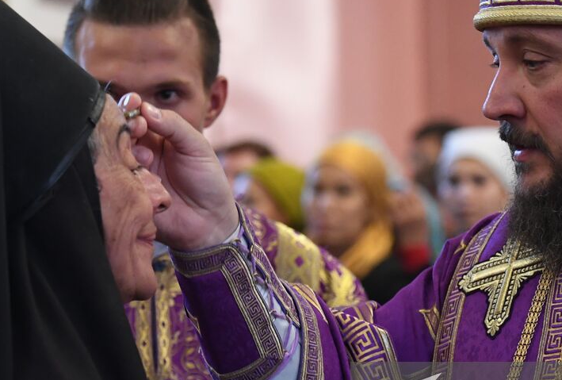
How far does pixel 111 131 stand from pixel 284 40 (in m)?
8.22

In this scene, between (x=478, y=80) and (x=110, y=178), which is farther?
(x=478, y=80)

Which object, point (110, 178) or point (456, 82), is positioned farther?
point (456, 82)

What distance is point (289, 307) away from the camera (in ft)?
8.30

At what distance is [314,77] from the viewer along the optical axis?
10315 millimetres

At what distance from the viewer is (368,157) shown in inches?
239

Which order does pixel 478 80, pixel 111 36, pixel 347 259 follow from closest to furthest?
pixel 111 36 < pixel 347 259 < pixel 478 80

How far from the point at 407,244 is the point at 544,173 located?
11.6ft

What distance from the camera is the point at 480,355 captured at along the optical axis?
8.26 ft

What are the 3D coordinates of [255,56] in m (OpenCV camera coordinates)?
(-0.18, -0.93, 10.14)

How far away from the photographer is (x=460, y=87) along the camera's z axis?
1012 centimetres

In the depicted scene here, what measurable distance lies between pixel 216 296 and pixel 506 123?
0.57 m

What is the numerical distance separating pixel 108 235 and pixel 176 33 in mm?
907

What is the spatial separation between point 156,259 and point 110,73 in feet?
1.24

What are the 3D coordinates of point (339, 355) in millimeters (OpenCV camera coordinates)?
(104, 292, 2562)

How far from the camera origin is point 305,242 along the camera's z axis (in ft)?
9.87

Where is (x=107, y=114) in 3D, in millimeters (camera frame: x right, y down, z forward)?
(-248, -108, 2076)

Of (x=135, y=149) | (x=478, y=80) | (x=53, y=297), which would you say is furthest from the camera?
(x=478, y=80)

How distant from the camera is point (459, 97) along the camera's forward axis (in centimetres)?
1014

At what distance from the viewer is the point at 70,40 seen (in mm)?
3004

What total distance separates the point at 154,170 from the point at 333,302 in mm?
635

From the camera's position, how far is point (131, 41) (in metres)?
2.88

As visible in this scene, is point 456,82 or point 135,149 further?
point 456,82
